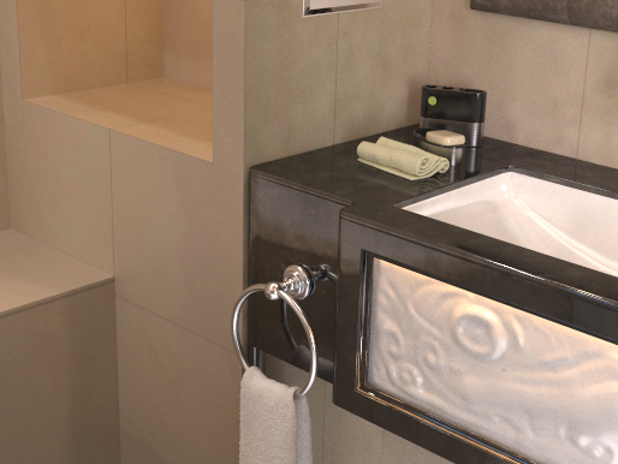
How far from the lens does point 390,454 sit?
92.2 inches

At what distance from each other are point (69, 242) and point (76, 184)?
14cm

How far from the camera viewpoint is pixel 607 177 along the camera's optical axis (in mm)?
1820

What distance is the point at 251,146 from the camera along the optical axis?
71.7 inches

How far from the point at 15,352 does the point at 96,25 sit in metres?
0.75

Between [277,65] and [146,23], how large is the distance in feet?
2.40

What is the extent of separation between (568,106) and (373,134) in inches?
14.8

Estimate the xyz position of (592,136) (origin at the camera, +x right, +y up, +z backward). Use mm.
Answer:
(510, 172, -1894)

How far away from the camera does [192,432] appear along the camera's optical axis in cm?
211

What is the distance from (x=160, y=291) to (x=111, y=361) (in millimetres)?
247

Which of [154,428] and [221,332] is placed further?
[154,428]

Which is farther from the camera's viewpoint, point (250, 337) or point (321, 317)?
point (250, 337)

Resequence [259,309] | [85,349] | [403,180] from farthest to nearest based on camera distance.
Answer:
1. [85,349]
2. [259,309]
3. [403,180]

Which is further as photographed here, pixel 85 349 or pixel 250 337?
pixel 85 349

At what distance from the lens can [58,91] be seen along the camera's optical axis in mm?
2323

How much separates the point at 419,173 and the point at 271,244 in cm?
28

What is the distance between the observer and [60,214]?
2263 millimetres

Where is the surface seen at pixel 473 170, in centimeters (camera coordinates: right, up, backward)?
(29, 11, -184)

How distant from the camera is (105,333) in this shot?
7.21 feet

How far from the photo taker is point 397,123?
2.09 meters

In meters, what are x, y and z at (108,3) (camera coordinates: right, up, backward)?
(-0.44, 0.50, -2.35)

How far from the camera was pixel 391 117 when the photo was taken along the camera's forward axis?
2076 millimetres

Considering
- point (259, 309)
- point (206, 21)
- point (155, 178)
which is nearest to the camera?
point (259, 309)
